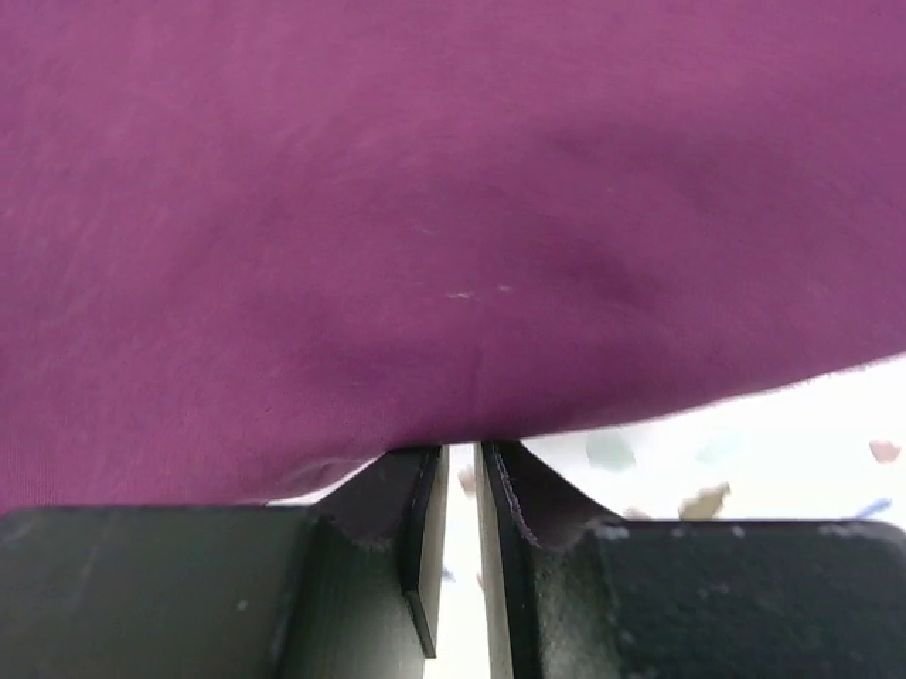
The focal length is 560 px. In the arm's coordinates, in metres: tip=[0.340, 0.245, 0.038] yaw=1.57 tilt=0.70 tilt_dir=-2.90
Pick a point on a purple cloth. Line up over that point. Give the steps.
Purple cloth: pixel (313, 236)
Where the gripper would land: (459, 415)
Offset right in the image ~ -0.035 m
Offset up in the image ~ 0.047 m
Image right, in the arm's axes = (cos(yaw), sin(yaw)) = (cos(1.57), sin(1.57)) = (0.001, 1.000)
Image up, in the arm's axes = (-sin(yaw), cos(yaw)) = (-1.000, 0.001)
Move = offset right * image right + offset up * image up = -0.035 * (0.001, 1.000) + 0.047 * (-1.000, 0.001) = (-0.047, -0.035) m
Target = tip + move = (0.340, 0.245) + (-0.047, -0.035) = (0.293, 0.210) m
Length of the move = sqrt((-0.047)**2 + (-0.035)**2) = 0.059 m
Lined up to begin with (within 0.02 m)? 0.059 >= 0.02, so no
